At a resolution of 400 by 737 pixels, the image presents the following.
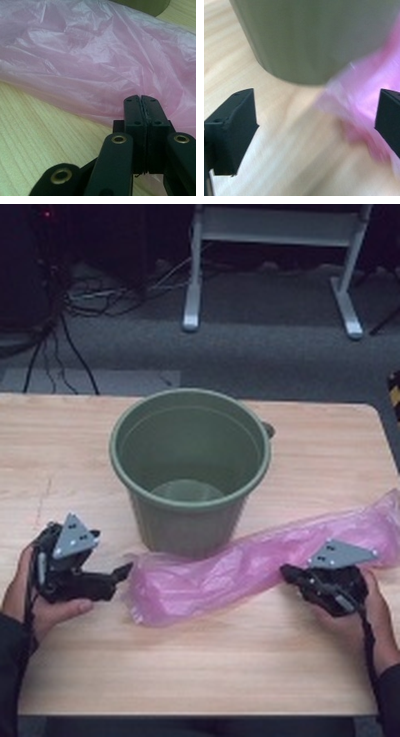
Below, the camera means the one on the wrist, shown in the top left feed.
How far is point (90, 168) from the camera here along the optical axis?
63 millimetres

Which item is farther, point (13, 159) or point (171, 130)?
point (13, 159)

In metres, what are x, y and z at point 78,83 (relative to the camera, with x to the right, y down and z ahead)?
(-0.011, -0.009, 0.110)

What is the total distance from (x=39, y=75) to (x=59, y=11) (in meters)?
0.085

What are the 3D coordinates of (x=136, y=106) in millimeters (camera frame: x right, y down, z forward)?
(20, 4, 88)

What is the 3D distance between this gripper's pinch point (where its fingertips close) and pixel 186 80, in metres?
0.039

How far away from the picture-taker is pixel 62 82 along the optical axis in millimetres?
111

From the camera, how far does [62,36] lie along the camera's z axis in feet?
0.499

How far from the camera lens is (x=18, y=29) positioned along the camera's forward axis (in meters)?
0.158

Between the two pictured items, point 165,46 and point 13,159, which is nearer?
point 13,159

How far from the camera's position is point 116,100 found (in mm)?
103

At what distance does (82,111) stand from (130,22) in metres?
0.101

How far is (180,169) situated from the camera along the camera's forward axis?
0.055 meters

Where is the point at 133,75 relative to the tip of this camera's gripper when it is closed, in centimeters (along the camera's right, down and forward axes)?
(-0.2, -2.2, 0.8)

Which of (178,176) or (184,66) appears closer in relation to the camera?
(178,176)

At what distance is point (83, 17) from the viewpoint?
0.164 m

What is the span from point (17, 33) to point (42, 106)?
0.070 meters

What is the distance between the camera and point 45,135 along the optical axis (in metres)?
0.114

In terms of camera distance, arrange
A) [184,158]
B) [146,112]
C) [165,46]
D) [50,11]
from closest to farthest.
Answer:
[184,158] → [146,112] → [165,46] → [50,11]

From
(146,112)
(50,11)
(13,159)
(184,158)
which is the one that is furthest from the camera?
(50,11)

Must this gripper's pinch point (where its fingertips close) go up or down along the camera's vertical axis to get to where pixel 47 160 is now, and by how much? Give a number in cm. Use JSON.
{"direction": "down", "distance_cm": 2.9}

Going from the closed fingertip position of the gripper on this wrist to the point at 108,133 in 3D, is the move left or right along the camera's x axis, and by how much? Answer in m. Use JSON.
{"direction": "left", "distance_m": 0.021}

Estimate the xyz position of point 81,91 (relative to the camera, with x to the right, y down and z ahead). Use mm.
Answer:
(-9, -4, 106)

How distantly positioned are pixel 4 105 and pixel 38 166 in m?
0.050

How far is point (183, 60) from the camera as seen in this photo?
0.127 m

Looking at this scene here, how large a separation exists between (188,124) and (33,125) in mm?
93

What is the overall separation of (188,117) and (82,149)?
6.3 cm
